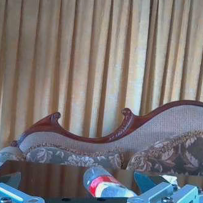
Q: Tell me how far it is between the bottle at column 105, row 185 and pixel column 143, row 58.
A: 2.15 meters
Q: What is the Euclidean distance between pixel column 93, row 36 and pixel column 123, row 99?
A: 0.70 meters
Q: How far is it from pixel column 38, row 138 over to pixel column 170, row 10?
A: 1.84 meters
Q: From where this photo was taken, how far away is pixel column 38, row 138?
A: 1.80 meters
Q: What's the z-distance of the bottle at column 105, row 185 from the camera?
A: 0.47 meters
